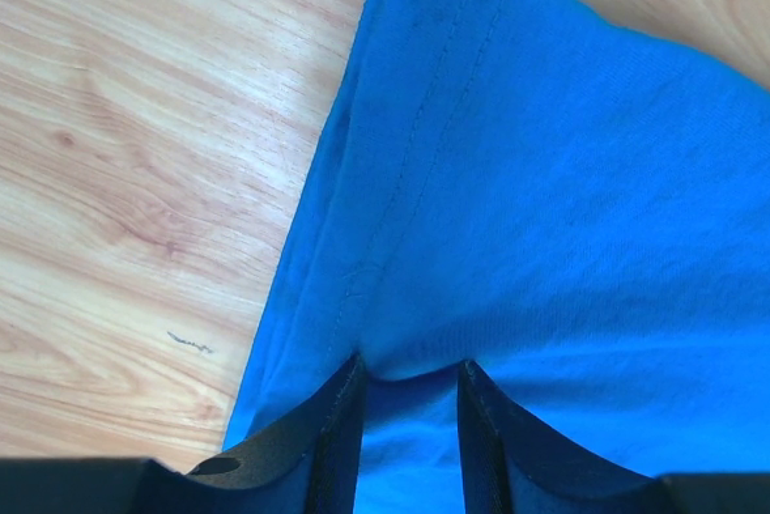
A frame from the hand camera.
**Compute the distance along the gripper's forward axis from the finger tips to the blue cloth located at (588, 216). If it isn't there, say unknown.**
About 1.8 centimeters.

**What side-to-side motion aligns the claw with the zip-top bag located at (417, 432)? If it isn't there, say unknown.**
unknown

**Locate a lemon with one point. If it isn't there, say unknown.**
unknown

